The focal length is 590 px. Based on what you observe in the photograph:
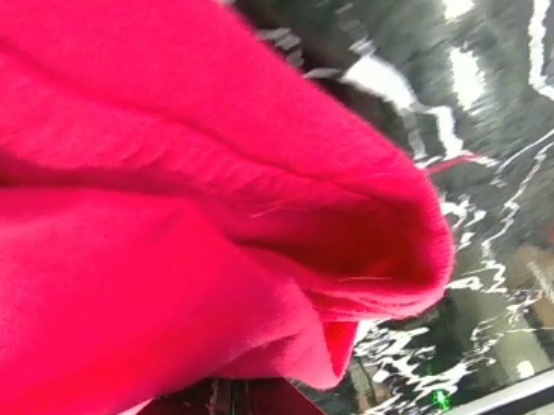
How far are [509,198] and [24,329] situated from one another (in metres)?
0.112

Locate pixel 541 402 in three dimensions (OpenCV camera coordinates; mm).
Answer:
(175, 130, 392)

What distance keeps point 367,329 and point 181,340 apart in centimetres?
9.8

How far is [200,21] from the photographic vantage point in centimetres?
7.5

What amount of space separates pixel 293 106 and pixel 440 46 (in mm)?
26

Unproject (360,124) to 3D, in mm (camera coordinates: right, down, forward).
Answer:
(13, -13, 94)

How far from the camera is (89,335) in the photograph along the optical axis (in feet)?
0.334

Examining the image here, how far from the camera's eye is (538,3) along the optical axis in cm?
9.5

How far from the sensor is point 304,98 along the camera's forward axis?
3.46 inches

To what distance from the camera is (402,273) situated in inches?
4.52

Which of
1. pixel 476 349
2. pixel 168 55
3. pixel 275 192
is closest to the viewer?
pixel 168 55

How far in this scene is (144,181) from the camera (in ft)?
0.301

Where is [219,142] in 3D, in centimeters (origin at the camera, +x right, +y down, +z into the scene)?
(-0.9, -1.0, 9.0)

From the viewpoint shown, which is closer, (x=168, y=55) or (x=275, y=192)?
(x=168, y=55)

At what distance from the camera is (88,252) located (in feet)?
0.311

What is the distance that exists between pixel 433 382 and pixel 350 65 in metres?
0.222

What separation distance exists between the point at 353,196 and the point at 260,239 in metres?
0.018

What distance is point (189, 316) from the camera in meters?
0.102

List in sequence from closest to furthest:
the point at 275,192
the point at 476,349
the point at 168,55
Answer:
the point at 168,55, the point at 275,192, the point at 476,349

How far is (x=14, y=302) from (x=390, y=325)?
0.127 metres

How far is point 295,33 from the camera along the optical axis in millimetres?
83

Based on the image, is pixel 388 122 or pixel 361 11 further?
pixel 388 122

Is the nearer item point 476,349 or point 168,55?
point 168,55
